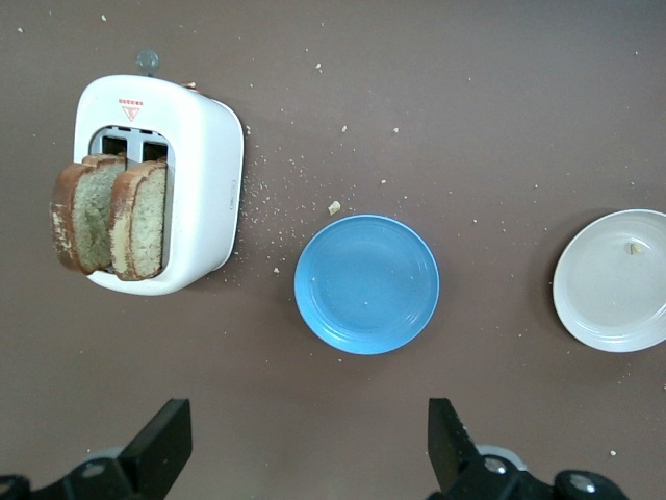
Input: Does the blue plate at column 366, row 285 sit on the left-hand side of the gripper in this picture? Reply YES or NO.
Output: NO
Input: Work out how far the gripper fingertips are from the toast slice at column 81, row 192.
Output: around 300 millimetres
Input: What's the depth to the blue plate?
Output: around 571 millimetres
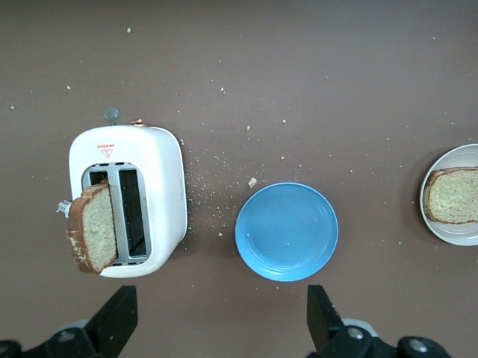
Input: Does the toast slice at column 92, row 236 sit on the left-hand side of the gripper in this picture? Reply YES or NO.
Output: YES
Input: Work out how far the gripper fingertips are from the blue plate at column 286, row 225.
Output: around 419 millimetres
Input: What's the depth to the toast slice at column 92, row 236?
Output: around 355 millimetres
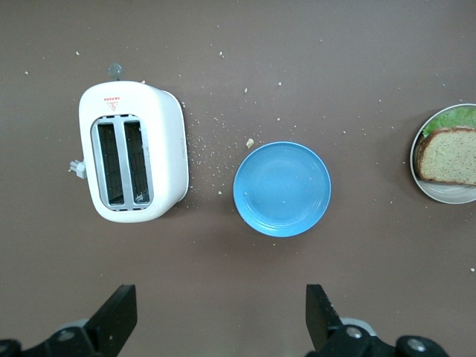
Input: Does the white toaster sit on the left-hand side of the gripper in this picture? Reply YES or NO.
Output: YES
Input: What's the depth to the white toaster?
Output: around 460 millimetres
